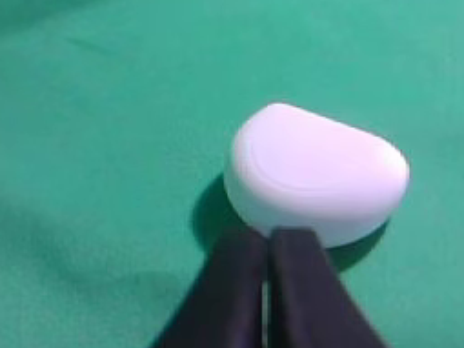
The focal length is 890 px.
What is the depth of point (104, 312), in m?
0.275
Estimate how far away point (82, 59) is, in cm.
36.5
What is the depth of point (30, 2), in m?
0.398
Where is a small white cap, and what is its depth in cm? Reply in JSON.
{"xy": [315, 174], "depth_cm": 26.9}
